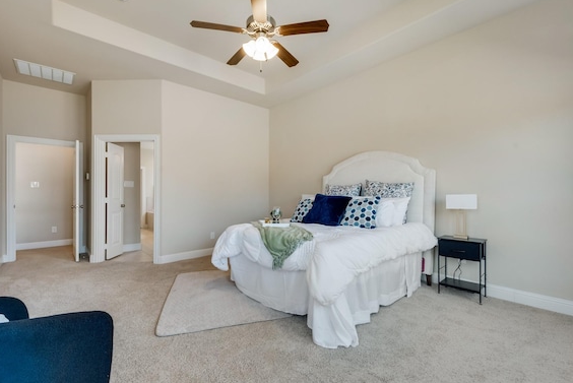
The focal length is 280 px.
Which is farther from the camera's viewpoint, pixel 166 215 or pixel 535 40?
pixel 166 215

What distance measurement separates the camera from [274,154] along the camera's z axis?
5.70m

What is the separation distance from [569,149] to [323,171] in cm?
292

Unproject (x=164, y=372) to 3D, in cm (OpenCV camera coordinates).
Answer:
(-78, 114, 172)

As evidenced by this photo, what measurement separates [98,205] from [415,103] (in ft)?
16.1

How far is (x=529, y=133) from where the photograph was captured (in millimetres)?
2794

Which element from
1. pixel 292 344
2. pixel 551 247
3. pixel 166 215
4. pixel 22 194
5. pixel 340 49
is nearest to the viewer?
pixel 292 344

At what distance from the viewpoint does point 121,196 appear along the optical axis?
4962 millimetres

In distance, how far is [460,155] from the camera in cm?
324

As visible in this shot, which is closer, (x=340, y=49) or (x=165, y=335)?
(x=165, y=335)

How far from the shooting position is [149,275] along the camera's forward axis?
369cm

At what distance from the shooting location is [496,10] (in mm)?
2852

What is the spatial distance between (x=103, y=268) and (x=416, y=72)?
16.7 ft

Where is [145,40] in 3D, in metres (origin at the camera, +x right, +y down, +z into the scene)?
(-1.83, -1.96, 3.59)

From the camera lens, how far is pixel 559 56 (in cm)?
265

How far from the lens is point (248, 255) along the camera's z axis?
2785mm

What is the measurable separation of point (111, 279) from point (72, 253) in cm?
220

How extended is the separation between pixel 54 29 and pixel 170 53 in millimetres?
1249

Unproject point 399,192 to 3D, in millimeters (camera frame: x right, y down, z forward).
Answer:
(1392, 15, 3451)

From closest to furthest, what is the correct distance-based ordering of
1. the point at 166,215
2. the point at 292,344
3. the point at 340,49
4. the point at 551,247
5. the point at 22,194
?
the point at 292,344 → the point at 551,247 → the point at 340,49 → the point at 166,215 → the point at 22,194

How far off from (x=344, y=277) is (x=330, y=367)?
0.58m

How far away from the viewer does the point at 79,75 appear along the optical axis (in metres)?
4.12
